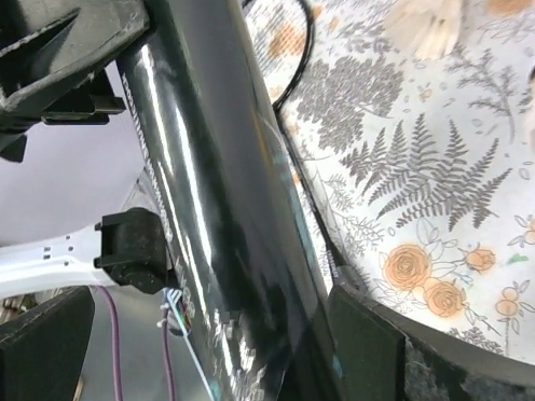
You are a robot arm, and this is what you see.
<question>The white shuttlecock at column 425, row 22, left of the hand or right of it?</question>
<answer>right</answer>
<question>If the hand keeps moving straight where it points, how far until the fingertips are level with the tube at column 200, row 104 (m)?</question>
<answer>0.074</answer>
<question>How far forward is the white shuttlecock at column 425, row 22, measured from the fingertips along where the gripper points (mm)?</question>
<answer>289</answer>
